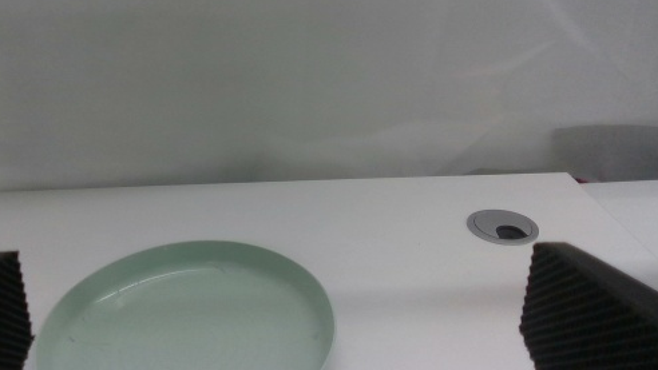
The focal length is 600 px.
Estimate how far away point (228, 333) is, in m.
0.40
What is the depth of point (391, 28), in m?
0.58
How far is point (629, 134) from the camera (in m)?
0.65
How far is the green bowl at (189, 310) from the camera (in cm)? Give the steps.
Physical size ≈ 18.3 cm
Opposite edges: (56, 305), (329, 305)
Apparent size = 329 - 56 = 273 px
Depth = focal length · physical size / apparent size = 600 · 18.3 / 273 = 40.2 cm
